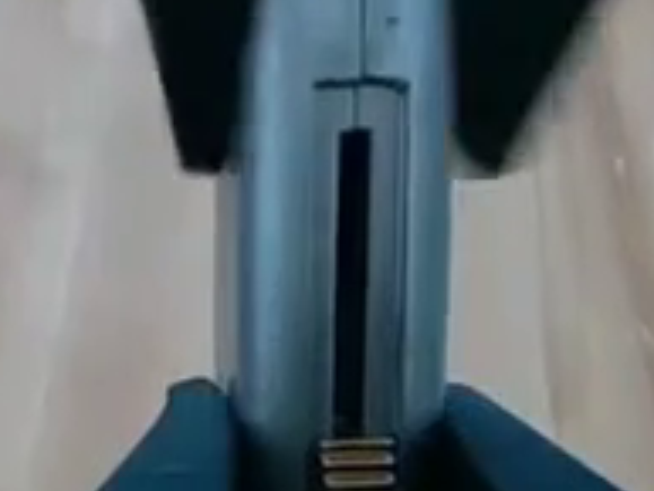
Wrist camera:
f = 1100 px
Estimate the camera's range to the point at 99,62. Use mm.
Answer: 366 mm.
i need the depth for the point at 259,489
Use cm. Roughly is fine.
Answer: 10 cm.
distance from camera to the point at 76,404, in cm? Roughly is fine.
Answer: 28 cm.
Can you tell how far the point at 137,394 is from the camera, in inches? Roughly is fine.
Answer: 11 in.
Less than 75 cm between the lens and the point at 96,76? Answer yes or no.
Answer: Yes.
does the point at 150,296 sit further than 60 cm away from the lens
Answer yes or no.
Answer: No.
